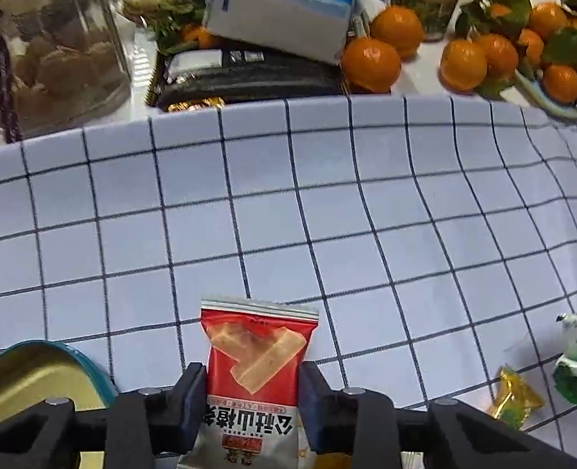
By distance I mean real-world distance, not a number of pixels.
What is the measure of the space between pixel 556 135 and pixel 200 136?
289mm

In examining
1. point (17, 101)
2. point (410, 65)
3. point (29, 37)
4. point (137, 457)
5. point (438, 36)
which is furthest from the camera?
point (438, 36)

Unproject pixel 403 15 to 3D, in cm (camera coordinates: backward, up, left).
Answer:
(-28.4, 16.8, -9.0)

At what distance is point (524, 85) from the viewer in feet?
1.097

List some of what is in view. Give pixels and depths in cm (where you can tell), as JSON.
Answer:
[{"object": "checked cloth", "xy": [308, 222], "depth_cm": 25.4}, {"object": "large glass jar", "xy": [36, 24]}, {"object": "small yellow wrapped candy", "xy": [515, 396], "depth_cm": 19.0}, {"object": "blue tissue box", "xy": [285, 1], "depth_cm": 25.5}]

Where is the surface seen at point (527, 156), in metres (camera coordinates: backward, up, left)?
(-0.294, 0.065, -0.189)

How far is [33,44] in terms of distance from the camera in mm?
200

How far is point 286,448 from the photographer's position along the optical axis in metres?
0.128

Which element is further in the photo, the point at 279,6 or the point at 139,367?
the point at 279,6

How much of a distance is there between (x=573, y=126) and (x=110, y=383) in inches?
16.63

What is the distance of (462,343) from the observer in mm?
221

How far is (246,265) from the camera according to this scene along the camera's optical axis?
240 mm

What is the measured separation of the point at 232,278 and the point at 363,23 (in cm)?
24.9

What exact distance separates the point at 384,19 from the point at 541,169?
16.4 cm

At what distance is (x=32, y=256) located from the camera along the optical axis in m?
0.224

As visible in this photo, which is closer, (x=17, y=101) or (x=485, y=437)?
(x=485, y=437)

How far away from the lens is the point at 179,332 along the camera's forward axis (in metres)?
0.219

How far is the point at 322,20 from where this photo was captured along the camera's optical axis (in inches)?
10.32
